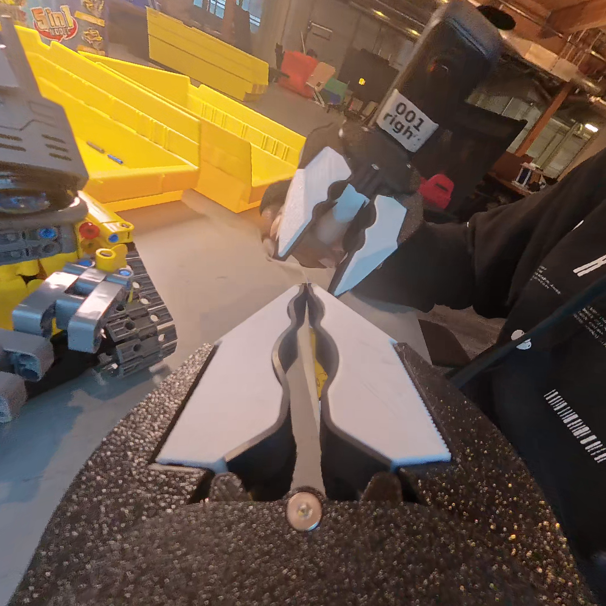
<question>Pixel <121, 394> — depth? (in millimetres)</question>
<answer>Around 199 mm.</answer>
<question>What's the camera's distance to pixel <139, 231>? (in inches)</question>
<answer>Around 13.7 in.</answer>
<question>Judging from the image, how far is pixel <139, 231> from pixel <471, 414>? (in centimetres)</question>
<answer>Around 36.8 cm.</answer>
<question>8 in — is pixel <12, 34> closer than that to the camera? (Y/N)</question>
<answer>Y.</answer>
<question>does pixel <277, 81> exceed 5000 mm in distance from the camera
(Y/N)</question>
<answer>N.</answer>
